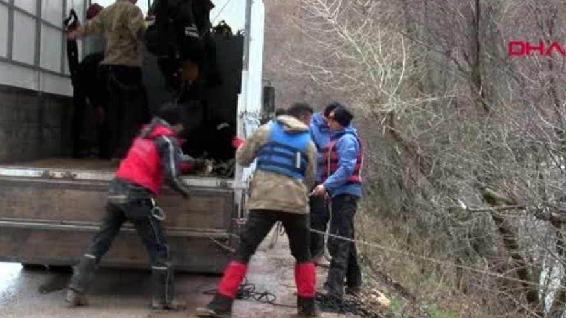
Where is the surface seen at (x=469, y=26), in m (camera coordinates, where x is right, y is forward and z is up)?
(3.18, 13.43, 2.26)

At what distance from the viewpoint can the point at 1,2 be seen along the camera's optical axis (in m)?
7.75

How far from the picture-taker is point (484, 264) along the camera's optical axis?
1140 centimetres

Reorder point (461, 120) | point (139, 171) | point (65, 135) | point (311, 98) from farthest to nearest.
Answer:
point (311, 98) > point (461, 120) > point (65, 135) > point (139, 171)

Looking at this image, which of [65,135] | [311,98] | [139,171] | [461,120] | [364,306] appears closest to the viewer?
[139,171]

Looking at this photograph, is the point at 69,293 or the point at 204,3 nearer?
the point at 69,293

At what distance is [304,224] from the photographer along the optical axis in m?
6.66

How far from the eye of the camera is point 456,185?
1161cm

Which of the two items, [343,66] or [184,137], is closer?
[184,137]

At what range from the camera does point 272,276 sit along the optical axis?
8.85 meters

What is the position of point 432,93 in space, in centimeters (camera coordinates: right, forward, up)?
(279, 1467, 122)

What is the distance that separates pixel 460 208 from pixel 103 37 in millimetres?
5048

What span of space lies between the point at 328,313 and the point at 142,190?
6.85ft

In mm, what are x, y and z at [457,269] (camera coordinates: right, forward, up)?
(2547, 11382, -1606)

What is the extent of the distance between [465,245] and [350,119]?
219 inches

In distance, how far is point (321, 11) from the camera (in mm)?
14888

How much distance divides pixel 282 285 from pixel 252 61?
7.97ft

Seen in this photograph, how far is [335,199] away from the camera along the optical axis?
24.6 ft

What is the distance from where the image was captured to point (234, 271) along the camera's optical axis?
6.52 metres

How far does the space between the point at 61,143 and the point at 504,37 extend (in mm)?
7391

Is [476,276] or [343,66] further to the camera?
[343,66]

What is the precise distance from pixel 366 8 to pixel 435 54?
1.60 meters

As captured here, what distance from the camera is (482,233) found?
459 inches
